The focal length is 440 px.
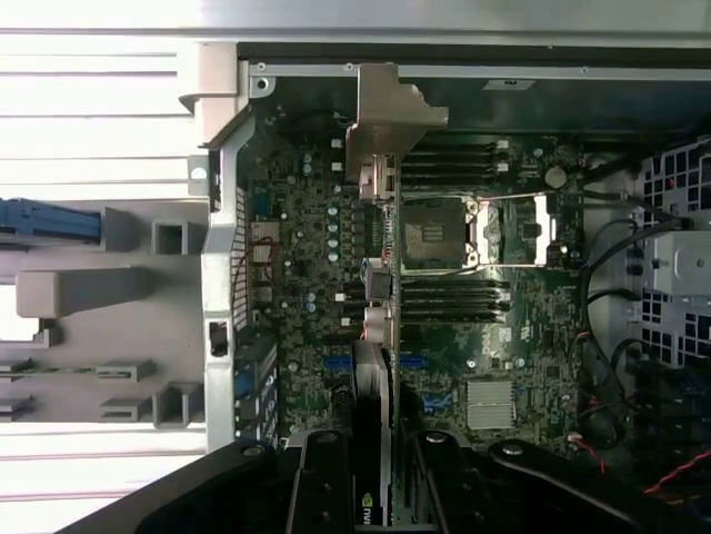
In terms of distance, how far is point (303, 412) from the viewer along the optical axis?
404 millimetres

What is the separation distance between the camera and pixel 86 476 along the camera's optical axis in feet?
1.364

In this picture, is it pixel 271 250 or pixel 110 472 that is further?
pixel 110 472

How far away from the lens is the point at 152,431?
42.0 centimetres

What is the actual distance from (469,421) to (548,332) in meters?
0.111

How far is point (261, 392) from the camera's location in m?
0.311

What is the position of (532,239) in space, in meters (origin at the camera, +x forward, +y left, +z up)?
(0.405, -0.165, 0.030)

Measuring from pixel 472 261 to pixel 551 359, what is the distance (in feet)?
0.397

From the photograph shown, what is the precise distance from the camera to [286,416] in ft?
1.325

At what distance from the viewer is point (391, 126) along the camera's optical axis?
4.80 inches

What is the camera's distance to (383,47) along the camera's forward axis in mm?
248

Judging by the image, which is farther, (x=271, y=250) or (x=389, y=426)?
(x=271, y=250)

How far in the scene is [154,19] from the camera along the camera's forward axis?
1.338ft

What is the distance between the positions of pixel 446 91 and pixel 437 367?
0.239 metres

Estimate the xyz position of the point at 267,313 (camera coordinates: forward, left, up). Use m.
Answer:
(0.389, 0.078, -0.036)

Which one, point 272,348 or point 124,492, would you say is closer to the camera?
point 272,348

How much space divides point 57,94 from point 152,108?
91 mm

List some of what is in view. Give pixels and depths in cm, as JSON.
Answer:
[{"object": "silver processor socket", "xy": [432, 234], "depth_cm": 39.9}]
